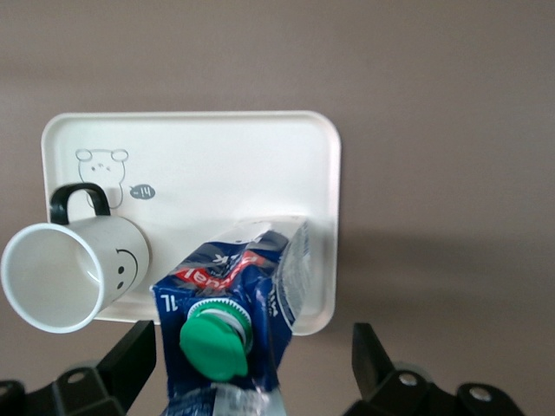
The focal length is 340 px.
Operator: After a 98 mm push forward along its pointing axis, is the end effector still shy of the cup located at (79, 269)?
Robot: Yes.
Operator: Say whether the milk located at (235, 295) is less than 10 mm from the pincer tips.
Robot: No.
Operator: Would you need to slide right to line up with the tray located at (218, 147)?
Robot: No.
Operator: Along the gripper's forward direction, how far do the fingertips have left to the tray located at (218, 147)? Use mm. Digits only.
Robot: 182
